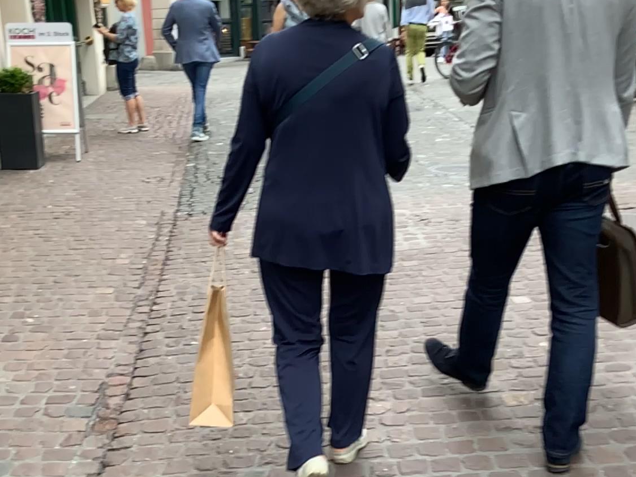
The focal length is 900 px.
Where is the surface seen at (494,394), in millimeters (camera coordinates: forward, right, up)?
(3234, 633, -562)

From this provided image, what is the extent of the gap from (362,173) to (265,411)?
4.25 feet

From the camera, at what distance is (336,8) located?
2.36 metres

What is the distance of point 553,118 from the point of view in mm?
2531

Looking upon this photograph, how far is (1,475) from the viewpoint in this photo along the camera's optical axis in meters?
2.92

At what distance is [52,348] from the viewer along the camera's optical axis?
4020 mm

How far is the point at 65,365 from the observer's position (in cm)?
383

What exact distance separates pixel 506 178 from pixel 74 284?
2982 mm

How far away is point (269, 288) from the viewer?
2.57 meters

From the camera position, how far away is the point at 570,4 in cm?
247

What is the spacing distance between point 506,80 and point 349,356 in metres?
0.91

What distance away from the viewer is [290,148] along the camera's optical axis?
8.07 ft

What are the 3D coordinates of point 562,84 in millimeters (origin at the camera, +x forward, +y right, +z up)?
(2510, 670, 421)

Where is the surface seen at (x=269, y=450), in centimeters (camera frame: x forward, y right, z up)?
(303, -17, -72)

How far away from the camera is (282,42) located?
248cm
